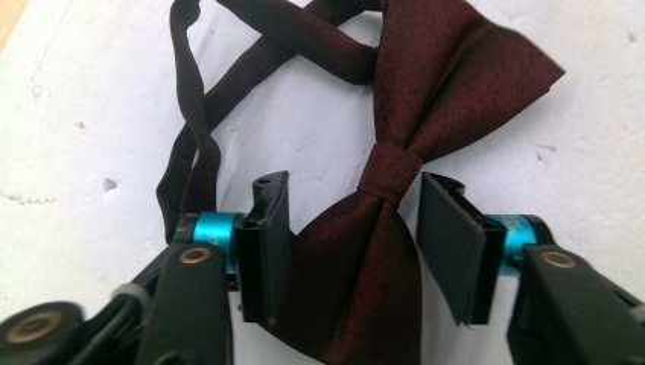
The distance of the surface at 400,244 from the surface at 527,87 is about 6.2 cm.
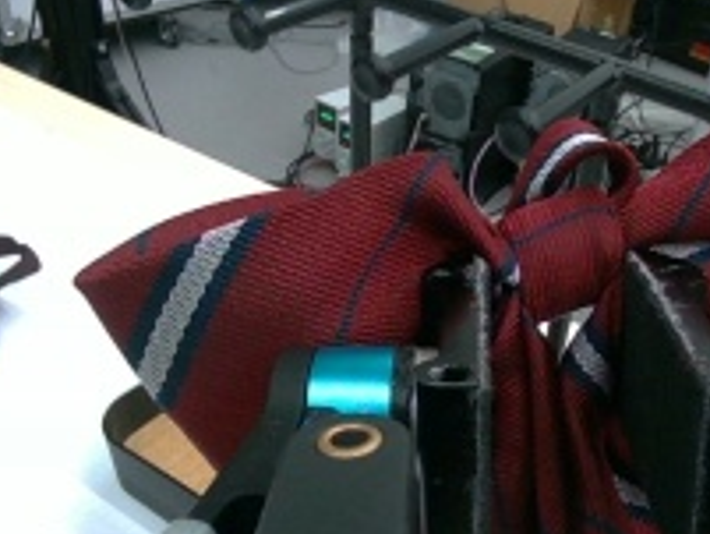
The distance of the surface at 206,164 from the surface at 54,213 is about 13.0 cm.
